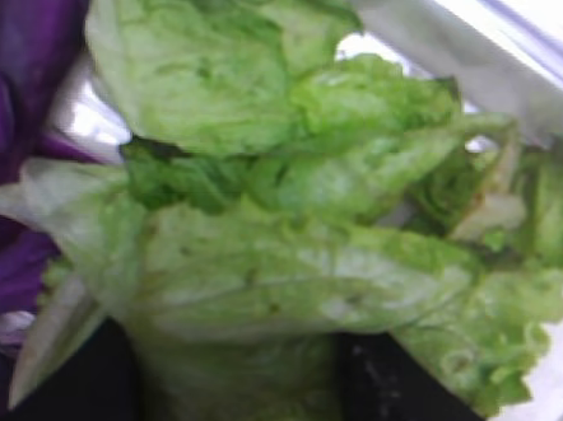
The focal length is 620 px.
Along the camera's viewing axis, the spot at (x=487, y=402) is 10.5 centimeters out.
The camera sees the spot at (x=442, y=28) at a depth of 10.6 centimeters.
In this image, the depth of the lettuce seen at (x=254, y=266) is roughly 8.9 centimeters.
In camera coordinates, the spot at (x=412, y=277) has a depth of 9.3 centimeters.
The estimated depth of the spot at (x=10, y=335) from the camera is 12.8 centimeters.
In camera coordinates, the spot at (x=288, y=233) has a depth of 9.0 centimeters.
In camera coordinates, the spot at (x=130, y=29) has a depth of 10.6 centimeters.
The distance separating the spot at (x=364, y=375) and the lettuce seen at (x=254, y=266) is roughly 2.3 centimeters.
